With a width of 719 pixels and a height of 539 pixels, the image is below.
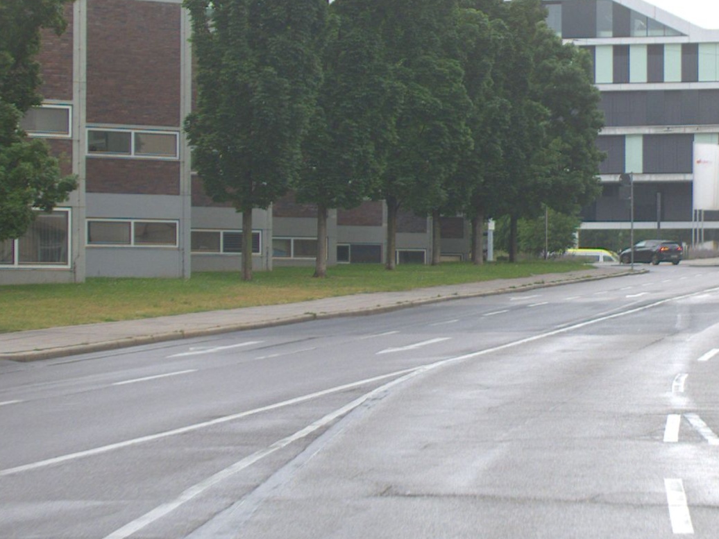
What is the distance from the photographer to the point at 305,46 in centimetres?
6993

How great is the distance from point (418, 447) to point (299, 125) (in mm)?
51891

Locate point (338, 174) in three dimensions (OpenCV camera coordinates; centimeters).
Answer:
(-71, -314, 7932)

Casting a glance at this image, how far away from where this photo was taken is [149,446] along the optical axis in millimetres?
18439

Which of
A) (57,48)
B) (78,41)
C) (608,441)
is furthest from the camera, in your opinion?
(78,41)

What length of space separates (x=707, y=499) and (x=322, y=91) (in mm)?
56721

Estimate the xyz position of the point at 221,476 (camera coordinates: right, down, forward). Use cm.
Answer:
(-92, 137, 1584)

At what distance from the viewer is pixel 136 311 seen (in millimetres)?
45952

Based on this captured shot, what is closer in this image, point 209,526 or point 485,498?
point 209,526

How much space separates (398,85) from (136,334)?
41461mm

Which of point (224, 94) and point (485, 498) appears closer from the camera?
point (485, 498)

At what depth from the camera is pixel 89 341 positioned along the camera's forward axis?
36579mm

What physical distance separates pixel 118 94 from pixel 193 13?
376 centimetres

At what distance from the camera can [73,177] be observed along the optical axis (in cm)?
5563

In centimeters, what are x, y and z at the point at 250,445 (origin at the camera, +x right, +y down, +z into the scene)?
(-84, 135, 1840)

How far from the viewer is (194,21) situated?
251 feet

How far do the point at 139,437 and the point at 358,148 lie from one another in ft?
197

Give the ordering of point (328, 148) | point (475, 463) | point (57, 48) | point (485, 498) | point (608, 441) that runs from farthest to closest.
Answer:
1. point (328, 148)
2. point (57, 48)
3. point (608, 441)
4. point (475, 463)
5. point (485, 498)

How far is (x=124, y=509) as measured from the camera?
1394 cm

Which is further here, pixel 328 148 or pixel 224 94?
pixel 328 148

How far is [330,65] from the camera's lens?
70.6m

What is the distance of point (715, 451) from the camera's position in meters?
17.2

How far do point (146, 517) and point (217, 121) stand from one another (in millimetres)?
58876
